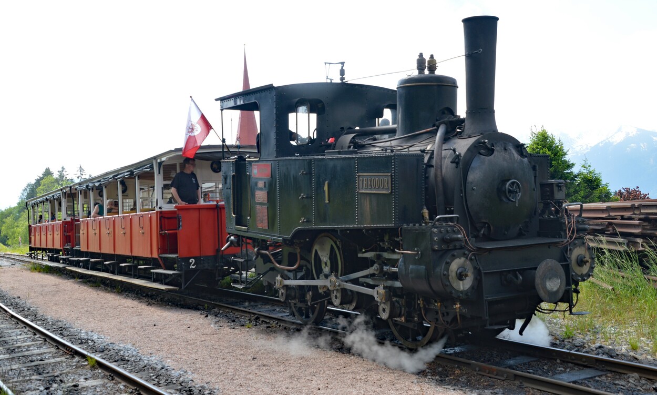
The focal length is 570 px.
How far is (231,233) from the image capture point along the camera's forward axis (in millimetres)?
8789

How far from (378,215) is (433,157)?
2.79 ft

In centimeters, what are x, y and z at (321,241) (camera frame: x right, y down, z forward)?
(-8, 54, 701)

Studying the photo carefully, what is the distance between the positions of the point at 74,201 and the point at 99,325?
45.0 ft

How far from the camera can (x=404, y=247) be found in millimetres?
5609

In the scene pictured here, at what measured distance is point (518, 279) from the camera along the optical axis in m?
5.68

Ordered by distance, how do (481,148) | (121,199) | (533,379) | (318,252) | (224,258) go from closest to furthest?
(533,379) → (481,148) → (318,252) → (224,258) → (121,199)

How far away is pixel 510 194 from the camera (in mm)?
5895

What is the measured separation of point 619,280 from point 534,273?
3.71 m

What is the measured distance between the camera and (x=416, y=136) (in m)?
6.62

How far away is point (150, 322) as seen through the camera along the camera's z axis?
8.70 m

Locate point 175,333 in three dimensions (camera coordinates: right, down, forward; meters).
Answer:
(-2.10, 1.87, 7.81)

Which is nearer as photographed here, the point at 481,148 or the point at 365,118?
the point at 481,148

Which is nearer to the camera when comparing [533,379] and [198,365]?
[533,379]

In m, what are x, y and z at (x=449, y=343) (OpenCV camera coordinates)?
(1.41, 1.70, 6.61)

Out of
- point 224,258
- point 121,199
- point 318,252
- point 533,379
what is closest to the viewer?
point 533,379

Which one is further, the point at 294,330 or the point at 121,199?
the point at 121,199

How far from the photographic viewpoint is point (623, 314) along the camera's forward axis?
7.55m

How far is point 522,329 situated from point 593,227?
4.99 metres

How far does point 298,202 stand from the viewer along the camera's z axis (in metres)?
6.91

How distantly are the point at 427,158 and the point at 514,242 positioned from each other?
1.26m

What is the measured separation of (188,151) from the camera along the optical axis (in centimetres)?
1125

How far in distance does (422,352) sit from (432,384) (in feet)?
2.76
